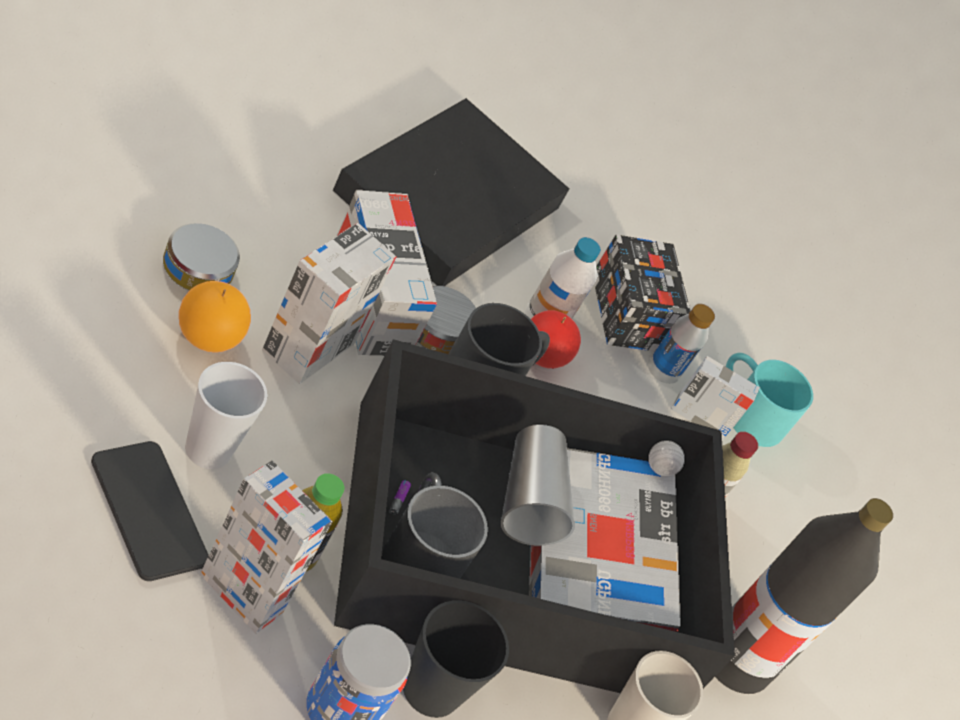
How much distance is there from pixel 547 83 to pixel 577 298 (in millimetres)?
484

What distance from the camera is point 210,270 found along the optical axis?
1.964 m

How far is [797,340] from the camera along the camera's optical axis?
2305 millimetres

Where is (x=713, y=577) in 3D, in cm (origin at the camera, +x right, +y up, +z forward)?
(25.3, -23.6, 185.7)

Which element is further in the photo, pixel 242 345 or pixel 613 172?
pixel 613 172

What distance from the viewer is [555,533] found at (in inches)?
72.94

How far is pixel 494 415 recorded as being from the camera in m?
1.956

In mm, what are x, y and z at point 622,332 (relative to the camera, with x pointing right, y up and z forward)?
(179, 35, 2152)

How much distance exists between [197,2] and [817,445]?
1007 millimetres

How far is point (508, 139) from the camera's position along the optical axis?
228.3cm

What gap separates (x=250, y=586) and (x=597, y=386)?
1.946 ft

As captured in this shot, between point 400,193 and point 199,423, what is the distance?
0.494m

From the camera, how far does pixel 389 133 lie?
89.36 inches

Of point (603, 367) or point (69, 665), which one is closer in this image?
point (69, 665)

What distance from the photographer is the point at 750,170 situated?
249.9 centimetres

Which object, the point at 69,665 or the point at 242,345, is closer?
the point at 69,665

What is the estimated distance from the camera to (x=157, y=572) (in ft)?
5.670
